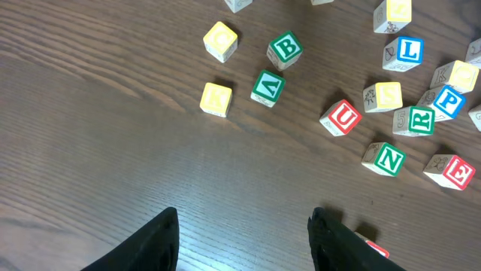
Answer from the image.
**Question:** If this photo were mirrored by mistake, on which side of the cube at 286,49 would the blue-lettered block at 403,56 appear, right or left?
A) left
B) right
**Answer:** A

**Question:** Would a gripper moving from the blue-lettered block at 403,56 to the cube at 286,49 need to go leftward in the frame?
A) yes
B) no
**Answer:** A

